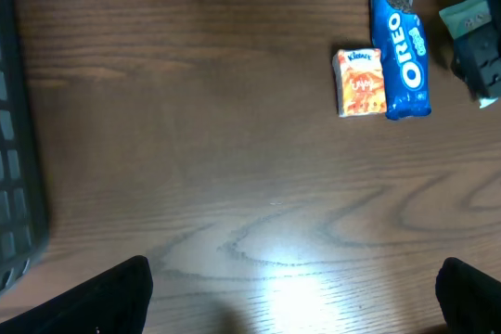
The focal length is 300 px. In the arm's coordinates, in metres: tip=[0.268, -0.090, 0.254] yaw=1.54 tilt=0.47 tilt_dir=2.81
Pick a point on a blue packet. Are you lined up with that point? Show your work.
Blue packet: at (398, 32)
Going straight down, the gripper lands at: (257, 193)
Error right in the image ≈ 0.154 m
Error up in the image ≈ 0.185 m
Image right, in the arm's axes = (cos(yaw), sin(yaw)) = (cos(1.54), sin(1.54)) = (0.031, 1.000)
Image up, in the arm's axes = (-sin(yaw), cos(yaw)) = (-1.000, 0.031)
Move = error right · image right + error up · image up = 0.154 · (0.031, 1.000) + 0.185 · (-1.000, 0.031) = (-0.180, 0.160) m
New position = tip + move = (0.268, -0.090) + (-0.180, 0.160) = (0.088, 0.070) m
Distance to move = √((-0.180)² + 0.160²) = 0.241 m
Lined up (within 0.02 m)? 0.241 ≥ 0.02, so no
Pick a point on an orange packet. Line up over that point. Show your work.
Orange packet: at (355, 63)
Going straight down, the gripper lands at: (257, 193)
Error right in the image ≈ 0.106 m
Error up in the image ≈ 0.149 m
Image right, in the arm's axes = (cos(yaw), sin(yaw)) = (cos(1.54), sin(1.54)) = (0.031, 1.000)
Image up, in the arm's axes = (-sin(yaw), cos(yaw)) = (-1.000, 0.031)
Move = error right · image right + error up · image up = 0.106 · (0.031, 1.000) + 0.149 · (-1.000, 0.031) = (-0.146, 0.111) m
New position = tip + move = (0.268, -0.090) + (-0.146, 0.111) = (0.122, 0.021) m
Distance to move = √((-0.146)² + 0.111²) = 0.183 m
Lined up already (within 0.02 m)? 0.183 ≥ 0.02, so no
